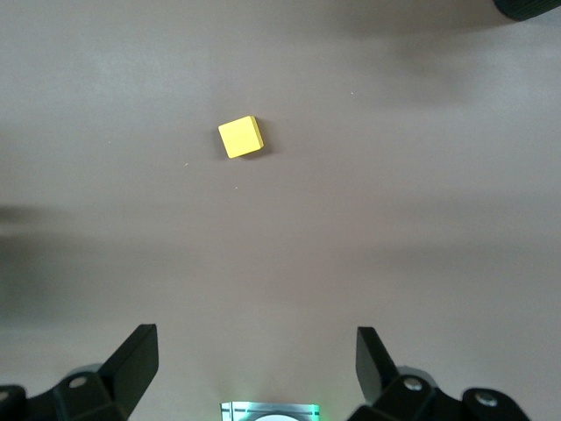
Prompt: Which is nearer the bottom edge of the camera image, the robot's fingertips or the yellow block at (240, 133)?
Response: the robot's fingertips

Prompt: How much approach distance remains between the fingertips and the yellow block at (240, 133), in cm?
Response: 34.6 cm

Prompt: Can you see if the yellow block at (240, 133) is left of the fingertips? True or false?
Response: true

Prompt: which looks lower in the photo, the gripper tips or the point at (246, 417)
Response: the point at (246, 417)

